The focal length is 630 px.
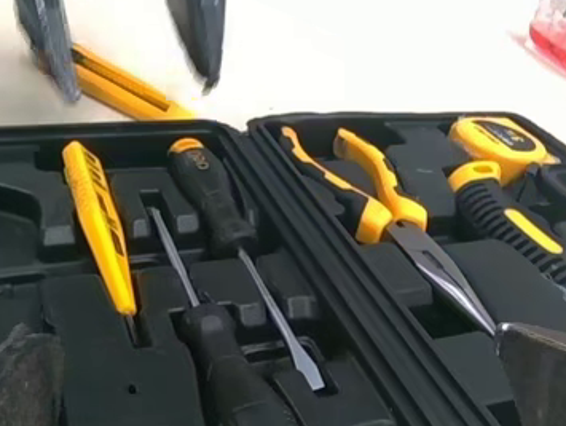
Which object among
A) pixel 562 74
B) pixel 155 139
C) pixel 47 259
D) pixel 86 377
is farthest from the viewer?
pixel 562 74

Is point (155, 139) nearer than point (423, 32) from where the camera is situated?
Yes

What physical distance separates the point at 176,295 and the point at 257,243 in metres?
0.048

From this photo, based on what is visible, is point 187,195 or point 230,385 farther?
point 187,195

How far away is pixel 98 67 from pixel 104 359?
251 millimetres

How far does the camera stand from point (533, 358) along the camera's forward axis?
0.093m

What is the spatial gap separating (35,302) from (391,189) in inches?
6.62

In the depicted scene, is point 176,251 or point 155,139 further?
point 155,139

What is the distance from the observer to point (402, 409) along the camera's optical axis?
18.8 cm

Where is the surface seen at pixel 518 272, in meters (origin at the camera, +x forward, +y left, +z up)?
(0.263, -0.097, -0.025)

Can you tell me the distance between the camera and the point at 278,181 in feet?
0.947

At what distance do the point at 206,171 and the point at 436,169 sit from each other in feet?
0.406

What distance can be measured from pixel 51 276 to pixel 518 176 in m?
0.248

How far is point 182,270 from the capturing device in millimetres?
234

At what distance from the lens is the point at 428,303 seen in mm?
243

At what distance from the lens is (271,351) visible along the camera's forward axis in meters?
0.214

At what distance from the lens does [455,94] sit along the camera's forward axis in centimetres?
49.1

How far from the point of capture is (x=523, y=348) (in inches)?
3.79

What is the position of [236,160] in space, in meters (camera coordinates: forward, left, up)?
(0.299, 0.023, 0.024)

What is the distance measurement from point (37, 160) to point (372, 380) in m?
0.179

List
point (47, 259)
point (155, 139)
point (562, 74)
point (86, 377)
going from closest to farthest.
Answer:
point (86, 377) < point (47, 259) < point (155, 139) < point (562, 74)

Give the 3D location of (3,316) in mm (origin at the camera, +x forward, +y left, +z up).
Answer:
(205, 95, -35)

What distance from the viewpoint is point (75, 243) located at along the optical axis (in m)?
0.240
